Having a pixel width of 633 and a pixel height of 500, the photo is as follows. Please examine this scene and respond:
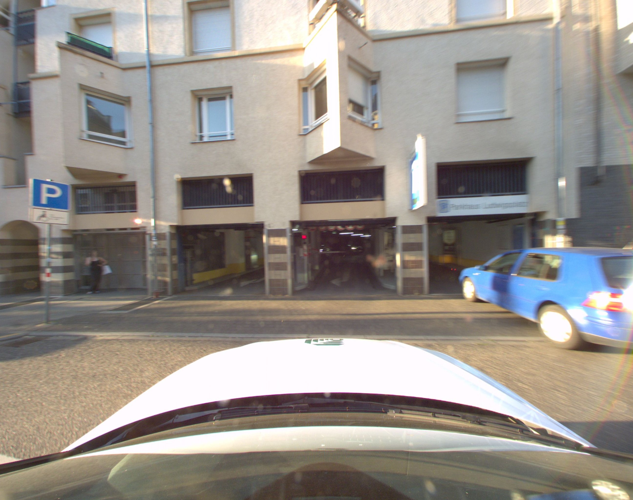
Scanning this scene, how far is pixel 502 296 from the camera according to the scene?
4.69m

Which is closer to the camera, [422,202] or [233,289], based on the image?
[422,202]

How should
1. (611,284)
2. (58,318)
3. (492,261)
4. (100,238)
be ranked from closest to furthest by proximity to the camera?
(611,284) → (492,261) → (58,318) → (100,238)

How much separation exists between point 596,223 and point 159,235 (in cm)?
1276

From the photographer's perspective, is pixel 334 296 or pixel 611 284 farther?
pixel 334 296

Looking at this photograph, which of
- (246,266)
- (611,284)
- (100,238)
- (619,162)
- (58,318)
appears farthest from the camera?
(246,266)

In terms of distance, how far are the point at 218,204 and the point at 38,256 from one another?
7.77 metres

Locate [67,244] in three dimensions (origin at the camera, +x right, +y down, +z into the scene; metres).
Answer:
(-8.89, -0.12, 8.31)

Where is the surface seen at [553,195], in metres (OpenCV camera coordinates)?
(6.37, -1.44, 6.47)

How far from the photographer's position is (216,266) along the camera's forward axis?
527 inches

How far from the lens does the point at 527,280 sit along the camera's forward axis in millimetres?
4058

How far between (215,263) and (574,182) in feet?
42.6

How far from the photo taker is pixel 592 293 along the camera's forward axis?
10.1 ft

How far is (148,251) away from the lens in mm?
9376

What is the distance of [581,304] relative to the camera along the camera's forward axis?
10.3 ft

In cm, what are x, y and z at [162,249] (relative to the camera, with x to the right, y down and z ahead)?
(-516, 2, 768)

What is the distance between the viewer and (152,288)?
9.31 meters

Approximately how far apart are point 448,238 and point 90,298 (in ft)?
50.2

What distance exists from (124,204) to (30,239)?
401 centimetres

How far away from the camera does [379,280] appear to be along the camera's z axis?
345 inches

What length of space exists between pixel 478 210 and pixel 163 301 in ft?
31.6

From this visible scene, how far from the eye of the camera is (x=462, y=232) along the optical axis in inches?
463

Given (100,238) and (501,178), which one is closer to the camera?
(501,178)
